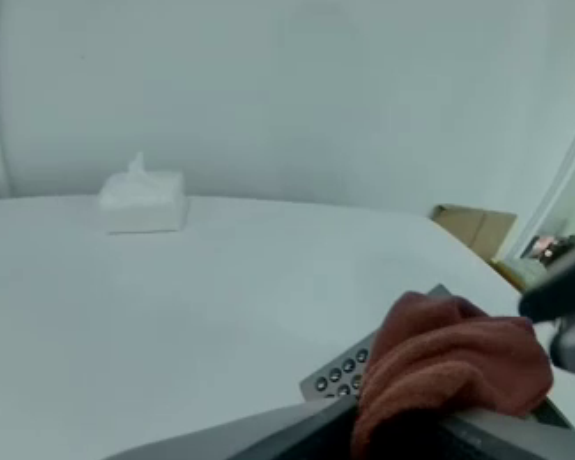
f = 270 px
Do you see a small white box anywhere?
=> yes
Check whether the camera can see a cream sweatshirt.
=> no
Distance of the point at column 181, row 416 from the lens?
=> 17.5 centimetres
